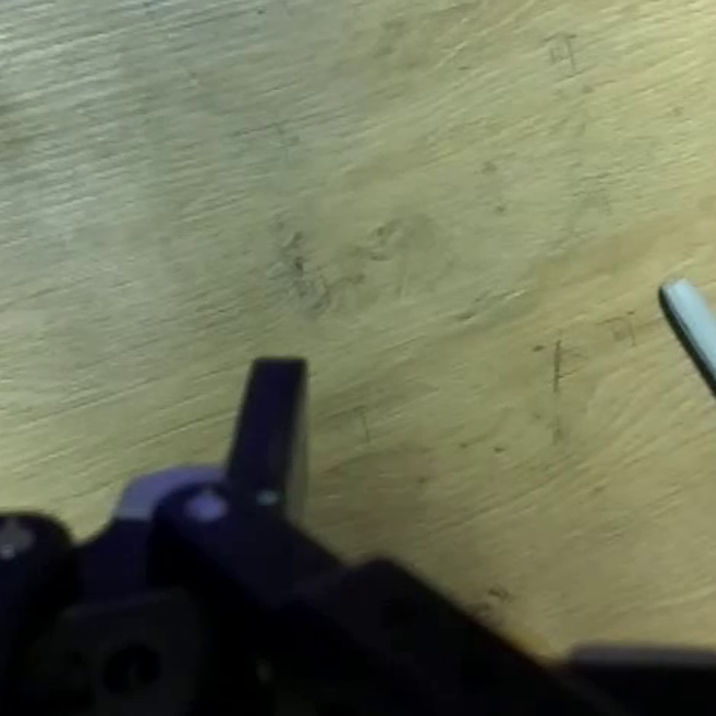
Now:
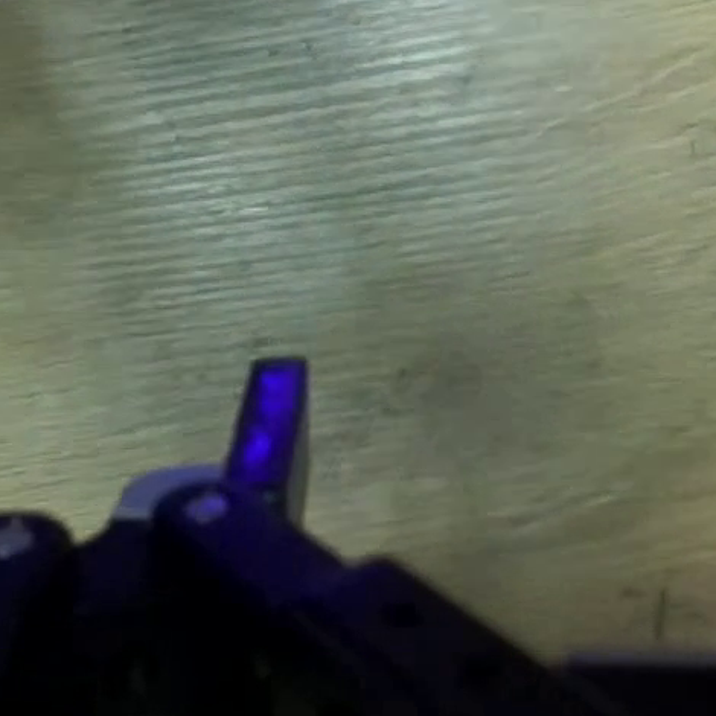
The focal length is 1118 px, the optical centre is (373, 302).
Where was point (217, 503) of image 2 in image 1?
on the gripper
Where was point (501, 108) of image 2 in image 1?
[425, 38]
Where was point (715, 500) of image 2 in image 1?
[584, 285]
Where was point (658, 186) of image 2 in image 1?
[532, 83]
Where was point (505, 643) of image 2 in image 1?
on the gripper
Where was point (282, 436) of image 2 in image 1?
on the gripper
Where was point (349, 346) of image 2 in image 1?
[344, 218]
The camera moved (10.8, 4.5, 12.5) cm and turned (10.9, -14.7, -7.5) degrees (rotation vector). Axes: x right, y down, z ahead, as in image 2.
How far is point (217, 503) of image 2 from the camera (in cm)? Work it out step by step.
Match in image 1: it moves with the camera, so can't triangulate
Estimated depth: about 11.6 cm
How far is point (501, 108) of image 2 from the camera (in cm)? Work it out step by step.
Match in image 1: (425, 38)
Lens distortion: small
Without the rotation = (425, 38) rotated by (-10.9, 14.7, 7.5) degrees = (739, 277)
Shift in x = 739 - 501 = 238 px
Pixels from centre = 739 - 373 = 366 px
Depth = (focal length * move right - pixels from centre * move ahead) / shift = (1118 * 10.8 - 366 * 12.5) / 238 = (12074.4 - 4575) / 238 = 7499.4 / 238 = 31.5 cm
